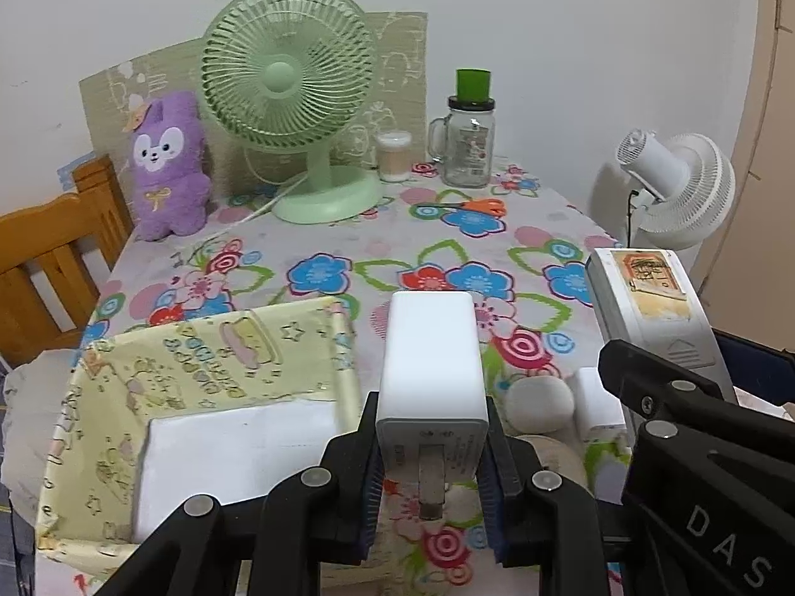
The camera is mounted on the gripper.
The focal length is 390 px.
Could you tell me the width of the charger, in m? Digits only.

0.025

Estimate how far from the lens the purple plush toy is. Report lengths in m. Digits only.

0.454

